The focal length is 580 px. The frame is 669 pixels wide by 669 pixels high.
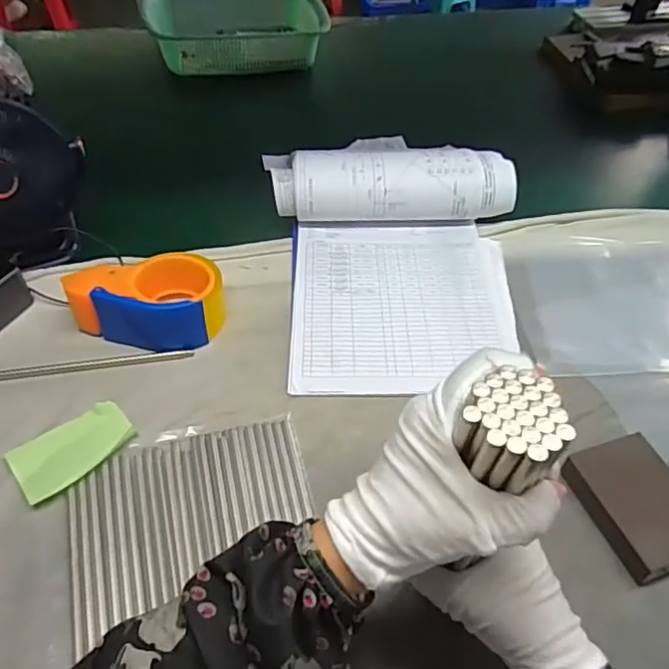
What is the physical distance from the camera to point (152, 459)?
47.5cm

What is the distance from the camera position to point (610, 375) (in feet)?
1.790

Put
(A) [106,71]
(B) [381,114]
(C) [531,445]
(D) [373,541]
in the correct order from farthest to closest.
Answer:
(B) [381,114] > (A) [106,71] > (D) [373,541] > (C) [531,445]

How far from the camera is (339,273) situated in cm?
63.0

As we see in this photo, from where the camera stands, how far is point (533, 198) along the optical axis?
99.5 cm

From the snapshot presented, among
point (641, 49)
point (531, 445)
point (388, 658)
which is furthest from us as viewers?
point (641, 49)

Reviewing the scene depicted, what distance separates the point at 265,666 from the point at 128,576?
20.2 centimetres

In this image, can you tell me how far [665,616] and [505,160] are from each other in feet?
1.597

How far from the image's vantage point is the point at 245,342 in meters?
0.568

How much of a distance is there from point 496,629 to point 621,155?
835 millimetres

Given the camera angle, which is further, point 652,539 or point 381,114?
point 381,114

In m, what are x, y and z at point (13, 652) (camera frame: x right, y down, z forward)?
(-0.213, 0.211, 0.383)

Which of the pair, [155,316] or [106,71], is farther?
[106,71]

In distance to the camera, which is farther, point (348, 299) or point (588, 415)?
point (348, 299)

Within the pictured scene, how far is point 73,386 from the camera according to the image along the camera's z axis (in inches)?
20.50

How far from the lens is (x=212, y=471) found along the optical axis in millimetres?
462

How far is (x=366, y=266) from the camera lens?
638 mm

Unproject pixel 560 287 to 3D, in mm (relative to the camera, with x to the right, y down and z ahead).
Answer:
(248, -52, 630)

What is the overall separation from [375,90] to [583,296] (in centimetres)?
74.5

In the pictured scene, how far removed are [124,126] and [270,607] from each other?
1.004 m

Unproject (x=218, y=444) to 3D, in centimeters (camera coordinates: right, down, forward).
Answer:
(-9.6, 9.1, 47.9)

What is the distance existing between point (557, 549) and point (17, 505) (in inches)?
16.10

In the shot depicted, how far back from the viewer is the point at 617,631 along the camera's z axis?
1.254 ft
